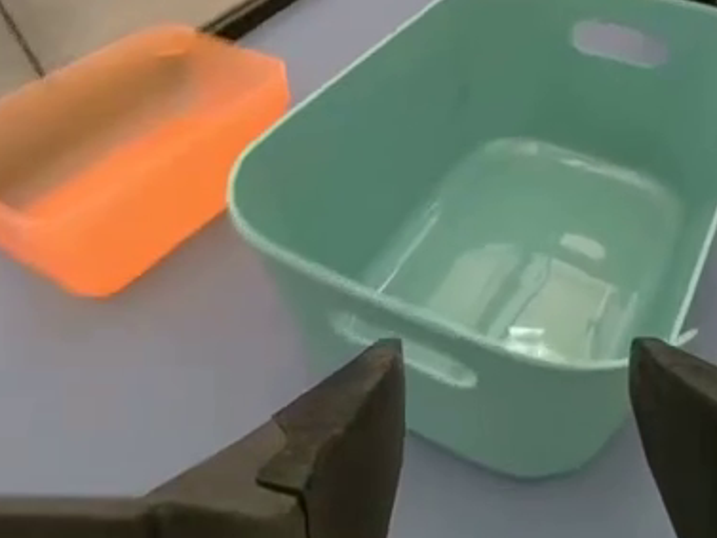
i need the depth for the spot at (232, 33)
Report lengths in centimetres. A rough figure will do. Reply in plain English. Estimated at 59 cm.
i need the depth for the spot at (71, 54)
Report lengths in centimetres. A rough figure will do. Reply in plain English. Estimated at 238 cm.
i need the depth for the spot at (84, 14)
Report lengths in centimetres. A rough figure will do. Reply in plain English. Estimated at 262 cm.
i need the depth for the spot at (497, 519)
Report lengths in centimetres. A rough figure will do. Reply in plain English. Estimated at 26 cm.
